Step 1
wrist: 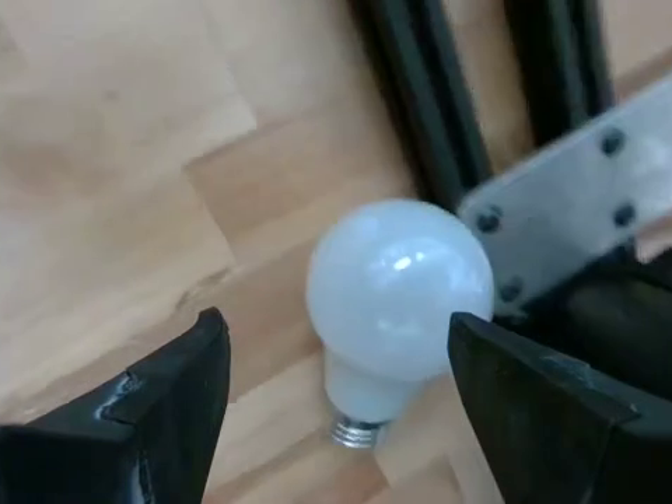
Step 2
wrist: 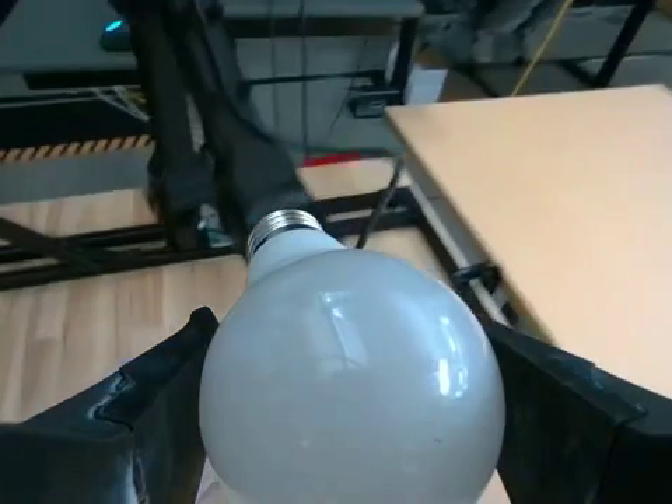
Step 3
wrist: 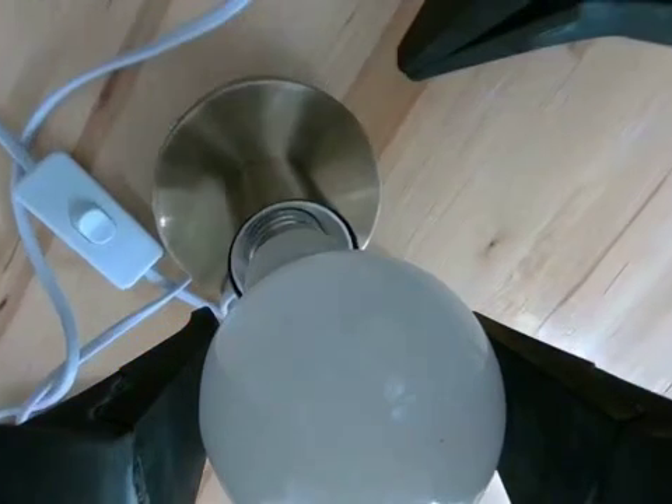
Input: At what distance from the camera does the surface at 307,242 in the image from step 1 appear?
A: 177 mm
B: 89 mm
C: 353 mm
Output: A: 177 mm
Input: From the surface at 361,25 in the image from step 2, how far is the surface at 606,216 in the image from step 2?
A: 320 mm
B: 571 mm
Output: B: 571 mm
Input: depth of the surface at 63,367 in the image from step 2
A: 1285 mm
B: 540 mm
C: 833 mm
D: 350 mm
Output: B: 540 mm
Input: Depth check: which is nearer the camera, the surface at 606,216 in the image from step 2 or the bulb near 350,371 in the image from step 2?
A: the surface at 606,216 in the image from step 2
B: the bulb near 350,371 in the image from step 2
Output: B: the bulb near 350,371 in the image from step 2
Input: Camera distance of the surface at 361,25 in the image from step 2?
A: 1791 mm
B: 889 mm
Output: B: 889 mm
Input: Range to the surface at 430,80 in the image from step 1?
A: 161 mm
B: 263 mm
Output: A: 161 mm
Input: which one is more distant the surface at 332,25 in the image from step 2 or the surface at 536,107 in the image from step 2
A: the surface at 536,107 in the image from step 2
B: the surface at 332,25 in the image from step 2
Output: A: the surface at 536,107 in the image from step 2
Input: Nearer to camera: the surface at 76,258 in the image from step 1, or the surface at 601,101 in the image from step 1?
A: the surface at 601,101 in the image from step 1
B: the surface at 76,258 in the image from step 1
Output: B: the surface at 76,258 in the image from step 1
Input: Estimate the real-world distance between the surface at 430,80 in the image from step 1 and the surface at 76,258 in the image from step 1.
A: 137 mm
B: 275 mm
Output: A: 137 mm
